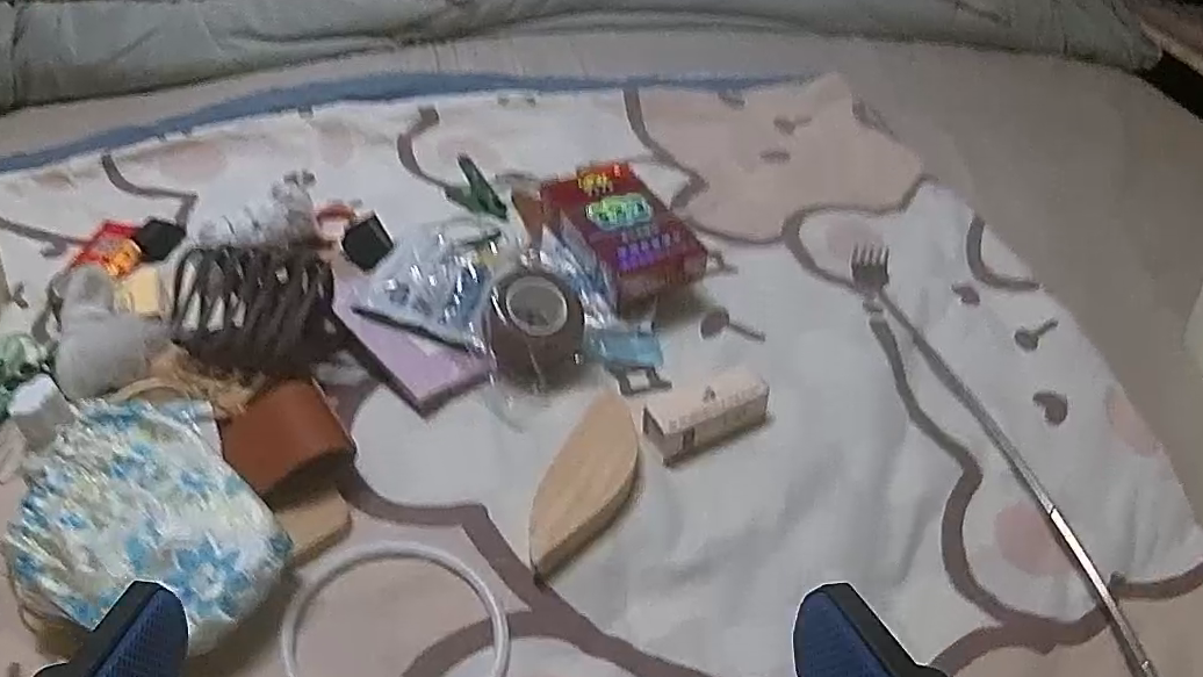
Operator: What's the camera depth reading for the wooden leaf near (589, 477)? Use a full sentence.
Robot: The distance between the lens and the wooden leaf near (589, 477) is 27.6 centimetres.
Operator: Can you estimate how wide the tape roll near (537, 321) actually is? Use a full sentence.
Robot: From the image, the width of the tape roll near (537, 321) is estimated at 4.4 centimetres.
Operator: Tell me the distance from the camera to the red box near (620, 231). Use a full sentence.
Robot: In this image, the depth of the red box near (620, 231) is roughly 35.9 centimetres.
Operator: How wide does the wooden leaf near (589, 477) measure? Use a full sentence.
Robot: A grasp on the wooden leaf near (589, 477) requires a jaw opening of about 3.2 centimetres.
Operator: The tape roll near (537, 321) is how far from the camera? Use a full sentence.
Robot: The distance between the lens and the tape roll near (537, 321) is 32.5 centimetres.
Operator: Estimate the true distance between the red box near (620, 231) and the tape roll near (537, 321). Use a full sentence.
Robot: A straight line from the red box near (620, 231) to the tape roll near (537, 321) would be 7.5 centimetres long.
